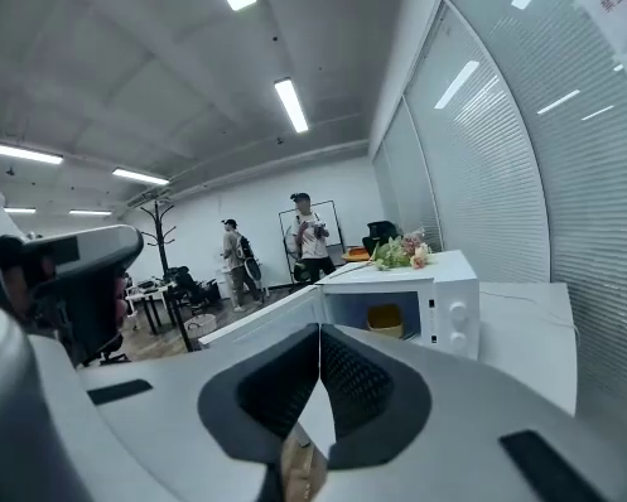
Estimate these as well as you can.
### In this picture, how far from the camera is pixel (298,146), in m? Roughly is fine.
The depth is 4.21 meters.

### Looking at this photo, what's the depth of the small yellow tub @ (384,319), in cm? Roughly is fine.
Estimated at 67 centimeters.

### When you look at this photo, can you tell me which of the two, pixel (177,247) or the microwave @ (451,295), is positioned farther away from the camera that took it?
Pixel (177,247) is the more distant one.

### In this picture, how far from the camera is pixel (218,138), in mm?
About 3999 millimeters from the camera.

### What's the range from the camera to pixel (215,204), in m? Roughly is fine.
4.86 meters, roughly.

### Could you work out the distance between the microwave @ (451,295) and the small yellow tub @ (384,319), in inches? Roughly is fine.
roughly 13 inches

